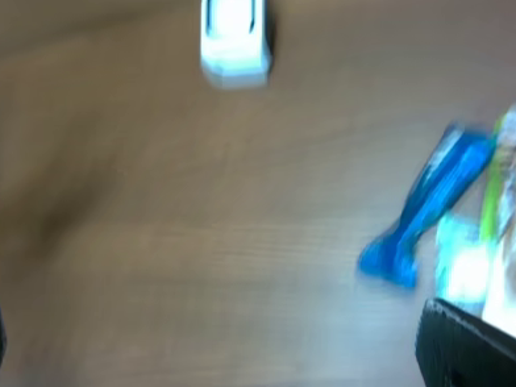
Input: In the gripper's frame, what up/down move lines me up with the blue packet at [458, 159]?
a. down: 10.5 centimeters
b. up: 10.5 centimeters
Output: a.
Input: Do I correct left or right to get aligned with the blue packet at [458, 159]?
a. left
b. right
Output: b.
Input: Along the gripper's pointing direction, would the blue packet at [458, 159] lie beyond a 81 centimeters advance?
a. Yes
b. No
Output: b.
